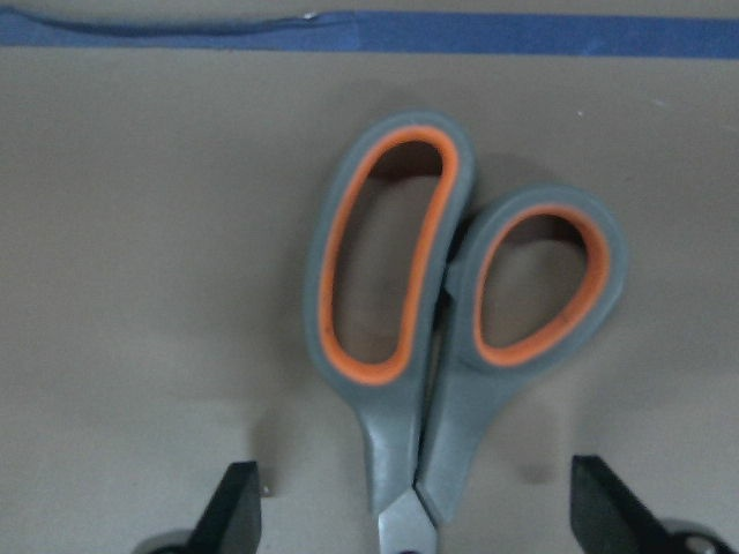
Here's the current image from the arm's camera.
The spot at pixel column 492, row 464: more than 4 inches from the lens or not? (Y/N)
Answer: Y
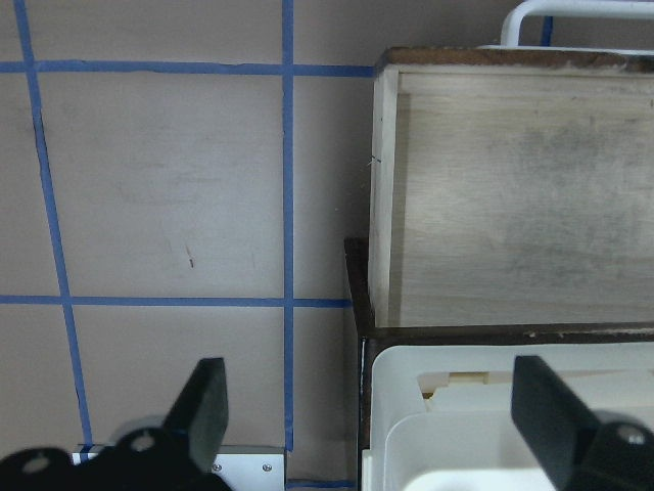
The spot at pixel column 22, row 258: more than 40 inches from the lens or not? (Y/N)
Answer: N
